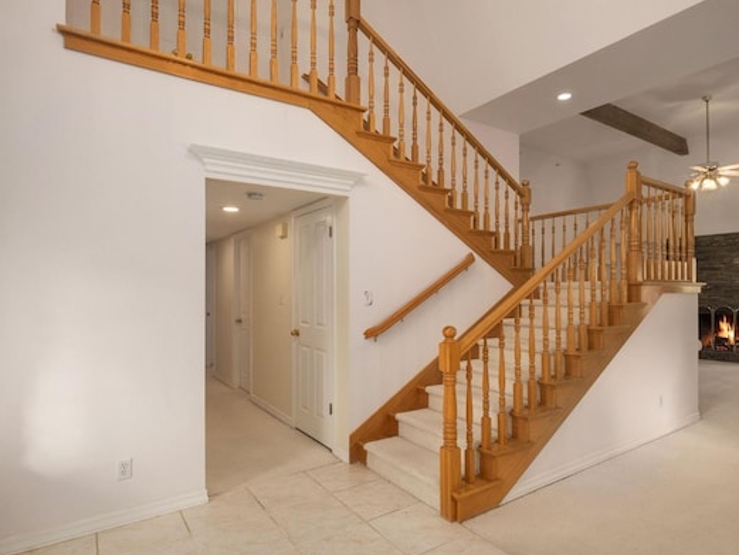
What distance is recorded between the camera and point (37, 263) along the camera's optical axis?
2541mm

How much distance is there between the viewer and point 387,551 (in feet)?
7.57

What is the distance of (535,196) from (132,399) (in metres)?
8.27

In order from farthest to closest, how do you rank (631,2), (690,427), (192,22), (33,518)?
(192,22) > (690,427) > (631,2) > (33,518)

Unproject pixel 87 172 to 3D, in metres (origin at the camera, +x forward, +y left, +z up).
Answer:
(2.67, 1.59, 0.59)

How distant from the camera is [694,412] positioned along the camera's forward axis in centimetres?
442

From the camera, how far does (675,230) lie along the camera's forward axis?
430 centimetres

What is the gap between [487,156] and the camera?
4537mm

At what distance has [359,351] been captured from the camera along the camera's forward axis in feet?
11.6

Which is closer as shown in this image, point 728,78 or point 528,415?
point 528,415

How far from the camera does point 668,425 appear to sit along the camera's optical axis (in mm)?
4060

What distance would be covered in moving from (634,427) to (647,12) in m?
3.46

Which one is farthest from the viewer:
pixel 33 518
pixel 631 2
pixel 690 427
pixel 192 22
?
pixel 192 22

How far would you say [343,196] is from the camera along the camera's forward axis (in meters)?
3.54

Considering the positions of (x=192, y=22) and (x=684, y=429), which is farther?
(x=192, y=22)

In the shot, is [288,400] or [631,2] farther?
[288,400]

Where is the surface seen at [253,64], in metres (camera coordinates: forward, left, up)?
(3.15, 0.79, 1.45)

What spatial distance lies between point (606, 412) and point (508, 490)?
1228 millimetres

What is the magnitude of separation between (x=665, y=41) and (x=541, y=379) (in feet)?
10.3

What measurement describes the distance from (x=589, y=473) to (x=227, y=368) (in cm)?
500

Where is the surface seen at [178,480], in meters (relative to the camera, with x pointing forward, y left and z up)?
(2.84, 1.18, -1.26)

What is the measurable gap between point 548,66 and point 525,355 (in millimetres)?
2855

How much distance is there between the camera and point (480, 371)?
3657 mm
